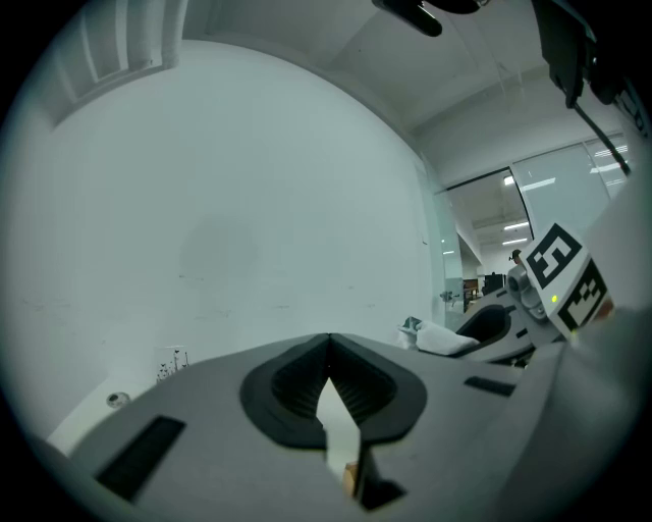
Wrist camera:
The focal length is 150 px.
Is the point at [220, 268] nearer the camera than the point at [275, 210], or is it the reverse?
=> The point at [220, 268]
The point at [382, 141] and the point at [216, 186]: which one is nearer to the camera?
=> The point at [216, 186]
Tell me the distance from the viewpoint to the point at [259, 266]. Answer in centimeters.
=> 39.3 cm
Distance of the point at [330, 301] from the lens? Answer in centimeters.
=> 50.1 cm
Estimate, in the real 3D scene, the distance from the point at [330, 301] to the point at [259, 266]. Answer in centimeters.
=> 25.2 cm
What is the distance between the camera and the point at [319, 293]? Answer in centimeters.
=> 48.1 cm
how far between the point at [275, 210] and the point at [382, 141]
Answer in centimeters.
=> 92.9 cm
Judging from the image, how far is the point at [216, 186] from the point at [220, 268]? Answer in centimeters.
=> 22.7 cm
